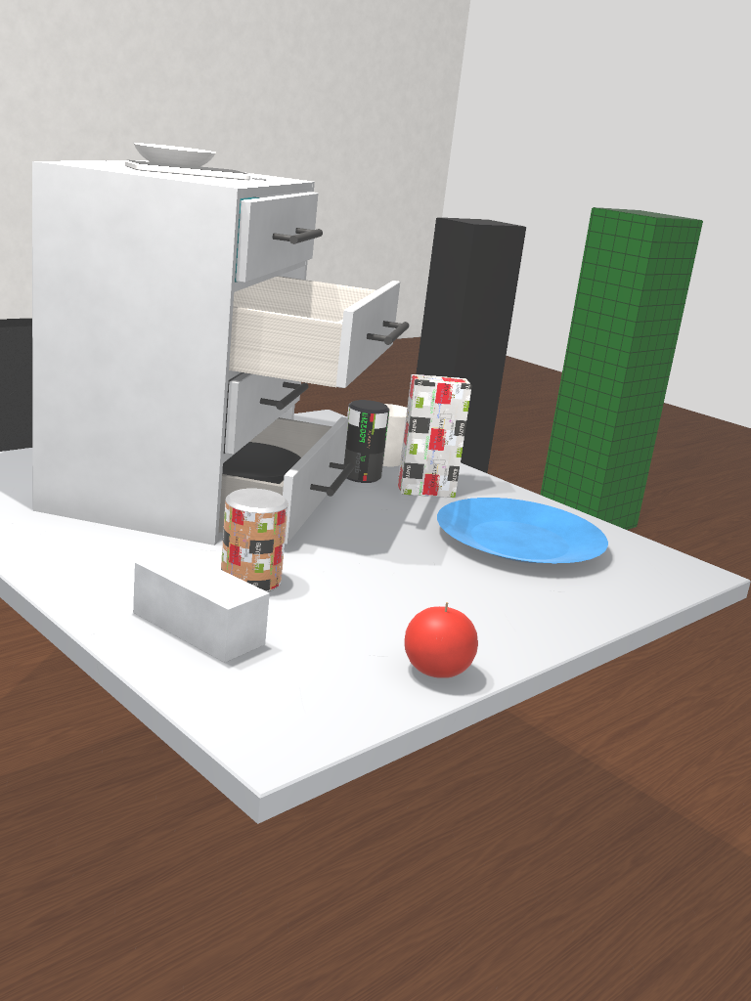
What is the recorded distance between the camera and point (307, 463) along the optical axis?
53.67 inches

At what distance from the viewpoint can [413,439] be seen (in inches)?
61.89

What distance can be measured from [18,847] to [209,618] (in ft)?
3.386

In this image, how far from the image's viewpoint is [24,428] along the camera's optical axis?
2.694 m

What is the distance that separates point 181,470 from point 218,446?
6.3 cm

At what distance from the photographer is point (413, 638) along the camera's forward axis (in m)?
1.049

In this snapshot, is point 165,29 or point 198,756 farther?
point 165,29

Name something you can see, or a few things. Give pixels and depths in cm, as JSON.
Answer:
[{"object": "can", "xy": [366, 440], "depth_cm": 160.6}, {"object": "plate", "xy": [522, 530], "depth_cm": 150.3}]

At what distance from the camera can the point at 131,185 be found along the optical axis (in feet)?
3.946

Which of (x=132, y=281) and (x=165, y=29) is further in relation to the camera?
(x=165, y=29)

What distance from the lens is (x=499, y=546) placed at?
4.691 feet

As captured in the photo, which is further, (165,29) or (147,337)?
(165,29)

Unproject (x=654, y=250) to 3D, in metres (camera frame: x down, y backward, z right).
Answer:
(-0.802, -3.263, 0.897)

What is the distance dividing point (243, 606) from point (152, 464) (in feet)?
1.128

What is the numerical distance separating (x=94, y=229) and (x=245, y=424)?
0.997ft

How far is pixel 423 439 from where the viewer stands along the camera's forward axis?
157.4 cm

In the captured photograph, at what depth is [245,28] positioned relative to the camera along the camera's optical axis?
5.157 metres

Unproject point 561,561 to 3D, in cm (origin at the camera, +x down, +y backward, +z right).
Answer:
(8.2, -137.0, 25.1)
